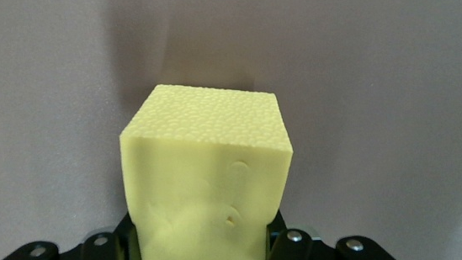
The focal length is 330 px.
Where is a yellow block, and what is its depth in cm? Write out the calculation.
Location: (207, 151)
Edge pixels: (124, 176), (283, 189)
Size in pixels = sqrt((283 - 124)**2 + (189 - 176)**2) = 160 px
Actual size ~ 5.8 cm
Distance = focal length * actual size / size in pixels = 330 * 5.8 / 160 = 12.0 cm
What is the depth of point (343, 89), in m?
0.181
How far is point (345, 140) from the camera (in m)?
0.193
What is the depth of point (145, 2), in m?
0.154
